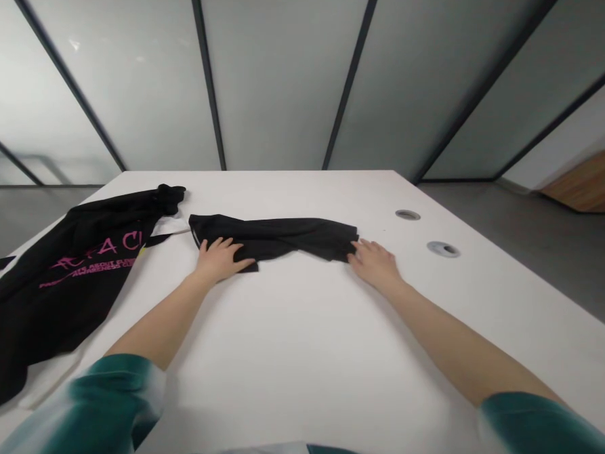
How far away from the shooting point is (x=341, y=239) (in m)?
0.576

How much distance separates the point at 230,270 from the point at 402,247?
17.12 inches

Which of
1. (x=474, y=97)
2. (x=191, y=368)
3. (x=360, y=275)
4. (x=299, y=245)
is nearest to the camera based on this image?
(x=191, y=368)

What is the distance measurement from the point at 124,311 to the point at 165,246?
0.686 feet

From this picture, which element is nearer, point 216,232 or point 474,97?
point 216,232

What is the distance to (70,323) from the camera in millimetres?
282

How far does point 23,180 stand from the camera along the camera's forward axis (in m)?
1.784

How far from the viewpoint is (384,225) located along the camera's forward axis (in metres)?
0.675

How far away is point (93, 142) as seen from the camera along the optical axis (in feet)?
4.729

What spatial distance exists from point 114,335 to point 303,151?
6.932ft

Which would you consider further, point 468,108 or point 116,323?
point 468,108

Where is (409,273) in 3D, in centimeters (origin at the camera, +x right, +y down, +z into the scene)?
(22.7, 13.4, 52.2)

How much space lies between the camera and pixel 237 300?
15.46 inches

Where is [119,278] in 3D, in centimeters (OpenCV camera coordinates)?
(-37.0, 14.2, 36.5)

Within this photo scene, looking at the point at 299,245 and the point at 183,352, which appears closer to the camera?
the point at 183,352

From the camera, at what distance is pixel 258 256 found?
1.597 ft

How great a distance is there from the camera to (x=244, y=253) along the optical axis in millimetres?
484

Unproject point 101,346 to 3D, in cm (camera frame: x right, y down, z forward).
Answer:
(-32.6, 26.2, 28.7)

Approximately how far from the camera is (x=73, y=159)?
1520mm

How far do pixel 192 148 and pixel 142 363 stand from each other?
2101 millimetres

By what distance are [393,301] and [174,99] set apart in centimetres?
212.8

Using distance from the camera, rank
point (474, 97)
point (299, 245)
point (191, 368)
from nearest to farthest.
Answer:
1. point (191, 368)
2. point (299, 245)
3. point (474, 97)

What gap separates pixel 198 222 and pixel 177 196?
256 millimetres
